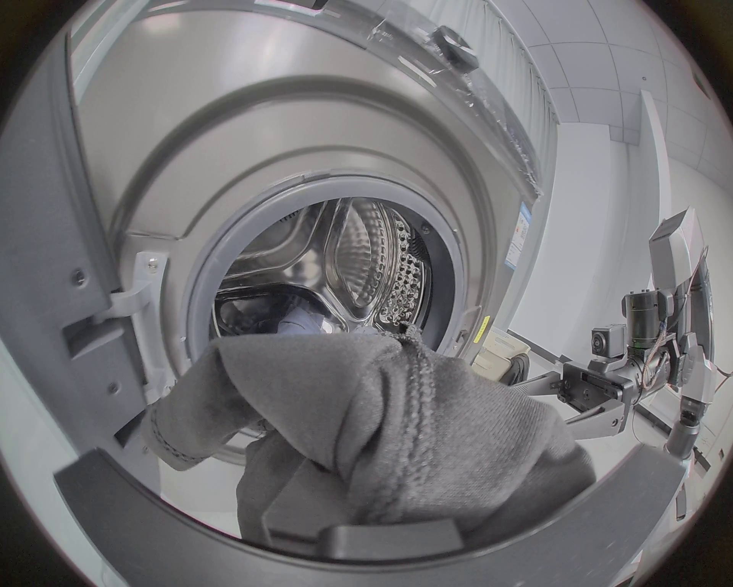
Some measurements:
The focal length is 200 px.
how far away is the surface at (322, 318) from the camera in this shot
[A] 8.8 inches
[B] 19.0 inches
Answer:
B
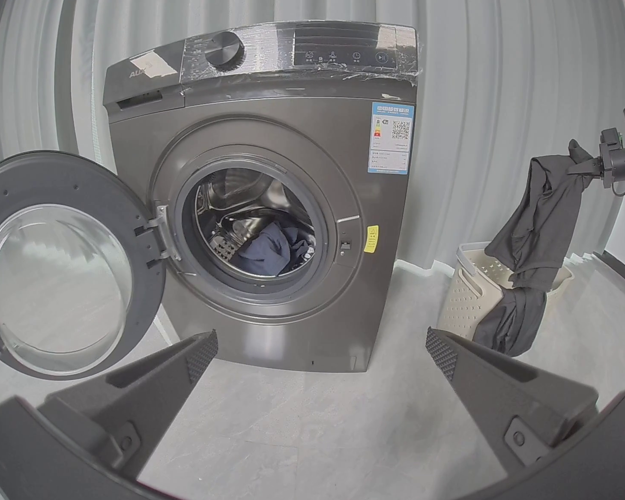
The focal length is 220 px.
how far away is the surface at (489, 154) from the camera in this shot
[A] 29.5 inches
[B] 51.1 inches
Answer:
A
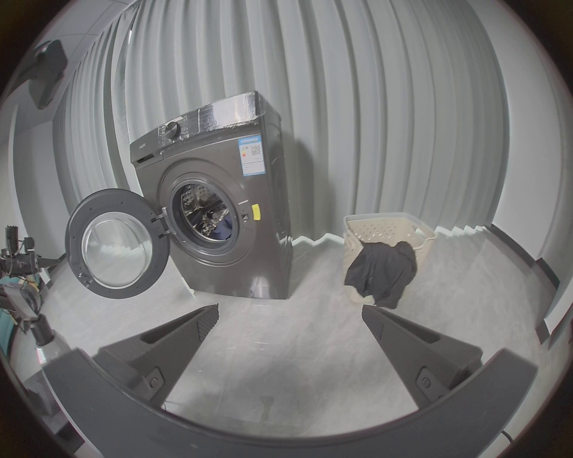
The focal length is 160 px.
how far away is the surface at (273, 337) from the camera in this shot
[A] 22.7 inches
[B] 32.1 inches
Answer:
A
